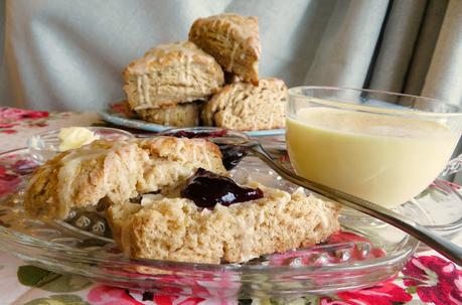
- the light blue plate at pixel (160, 128) compared to the glass bowl at pixel (52, 141), nearer: the glass bowl
- the pale yellow eggnog at pixel (368, 151) compared to the glazed scone at pixel (223, 227), nearer: the glazed scone
- the spot at (206, 152) compared to the spot at (412, 27), nearer: the spot at (206, 152)
- the spot at (157, 162) compared to the spot at (206, 69), nearer: the spot at (157, 162)
- est. distance the glazed scone at pixel (223, 227) to the glass bowl at pixel (52, 141): 22 cm
